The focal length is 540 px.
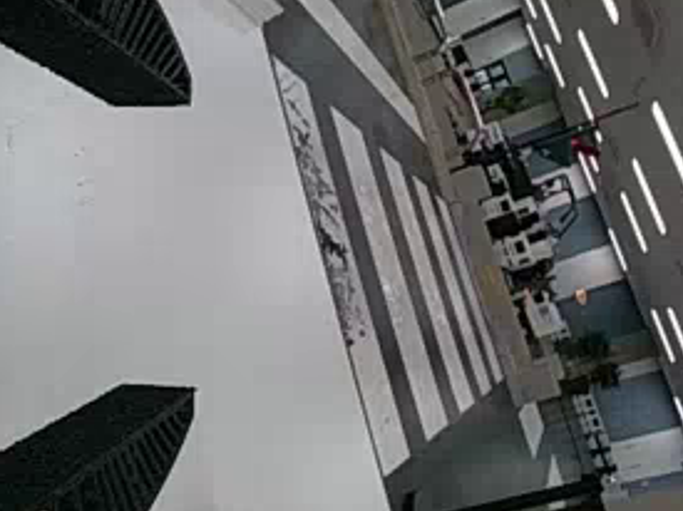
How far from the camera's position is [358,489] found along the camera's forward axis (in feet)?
2.056

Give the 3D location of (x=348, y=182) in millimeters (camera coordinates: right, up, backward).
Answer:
(55, 471, -3468)

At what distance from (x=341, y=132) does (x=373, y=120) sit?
1.105m

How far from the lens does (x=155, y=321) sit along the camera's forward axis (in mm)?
428

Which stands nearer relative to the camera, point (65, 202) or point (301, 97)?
point (65, 202)

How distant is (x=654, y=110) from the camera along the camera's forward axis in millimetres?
5842

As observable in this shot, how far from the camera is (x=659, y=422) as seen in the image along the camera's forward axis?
42.866ft

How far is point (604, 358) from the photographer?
1386.5 cm

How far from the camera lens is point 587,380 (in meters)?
13.983

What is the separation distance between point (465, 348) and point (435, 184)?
91.60 inches

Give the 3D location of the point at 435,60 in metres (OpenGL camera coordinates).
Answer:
(1.343, 2.766, -7.485)

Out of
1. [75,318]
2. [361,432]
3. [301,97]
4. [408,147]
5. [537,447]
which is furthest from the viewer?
[537,447]

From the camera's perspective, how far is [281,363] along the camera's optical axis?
1.878 ft

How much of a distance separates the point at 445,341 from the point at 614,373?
1159.2 cm

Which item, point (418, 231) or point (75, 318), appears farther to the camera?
point (418, 231)

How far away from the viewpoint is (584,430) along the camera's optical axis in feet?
45.141

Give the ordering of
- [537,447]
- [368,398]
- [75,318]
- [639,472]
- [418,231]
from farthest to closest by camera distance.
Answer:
[639,472], [537,447], [418,231], [368,398], [75,318]

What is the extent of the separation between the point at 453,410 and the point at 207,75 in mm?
3613

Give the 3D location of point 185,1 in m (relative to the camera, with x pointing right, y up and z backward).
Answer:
(-0.185, 0.303, -0.651)

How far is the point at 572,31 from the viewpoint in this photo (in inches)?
347.47

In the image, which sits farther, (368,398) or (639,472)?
(639,472)

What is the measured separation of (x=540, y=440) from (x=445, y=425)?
4.198 meters

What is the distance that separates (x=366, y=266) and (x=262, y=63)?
246.3cm
